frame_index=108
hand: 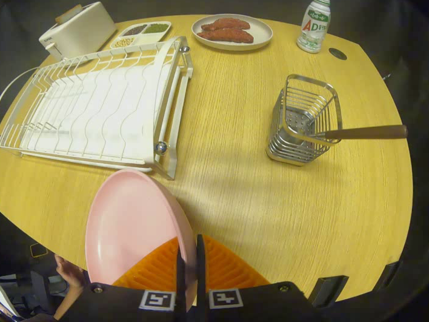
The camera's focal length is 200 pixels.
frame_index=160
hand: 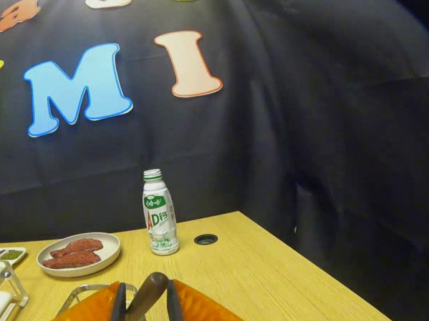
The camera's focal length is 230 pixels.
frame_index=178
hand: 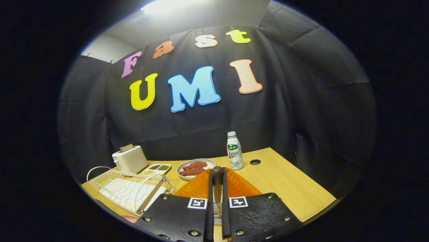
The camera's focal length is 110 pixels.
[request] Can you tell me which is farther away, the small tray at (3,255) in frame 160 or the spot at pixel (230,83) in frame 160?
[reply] The spot at pixel (230,83) in frame 160.
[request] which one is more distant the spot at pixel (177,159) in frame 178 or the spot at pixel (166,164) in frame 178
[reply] The spot at pixel (177,159) in frame 178 is the more distant one.
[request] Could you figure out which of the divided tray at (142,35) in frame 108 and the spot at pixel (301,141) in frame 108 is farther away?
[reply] Looks like the divided tray at (142,35) in frame 108.
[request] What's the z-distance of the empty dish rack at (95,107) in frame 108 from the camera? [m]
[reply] Estimated at 0.324 m.
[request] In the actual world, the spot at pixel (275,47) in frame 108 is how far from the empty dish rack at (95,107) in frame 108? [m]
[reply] roughly 0.424 m
